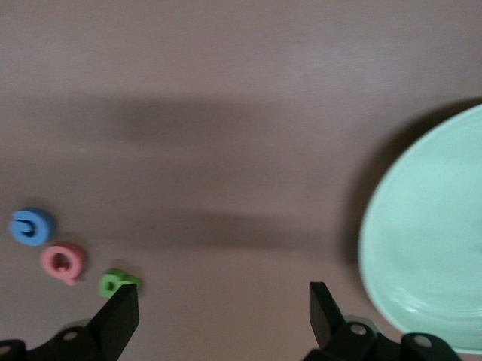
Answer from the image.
Is the pale mint green plate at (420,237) right of the gripper or left of it? Reply in plain English.

Pretty sure it's right.

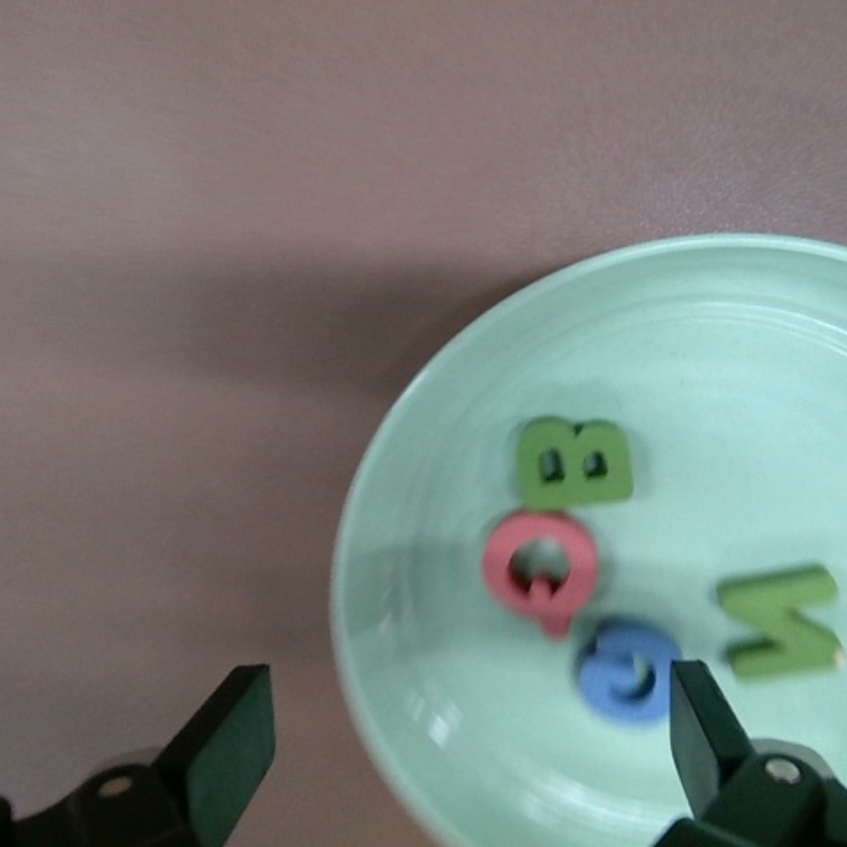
Is the mint green plate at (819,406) right of the gripper or left of it? Reply in plain English.

Pretty sure it's right.

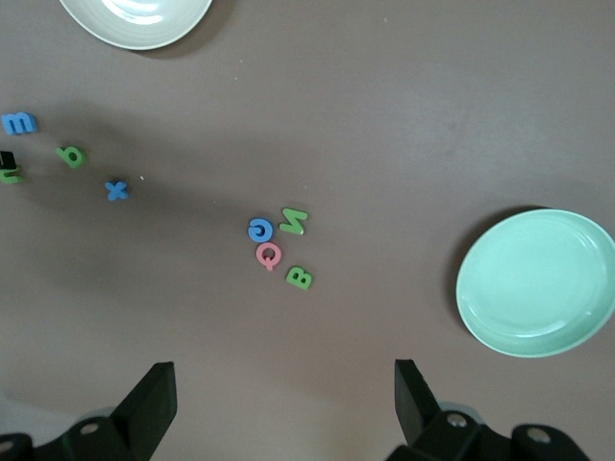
Is the pale mint green plate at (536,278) right of the gripper or left of it? Reply in plain English.

Pretty sure it's right.

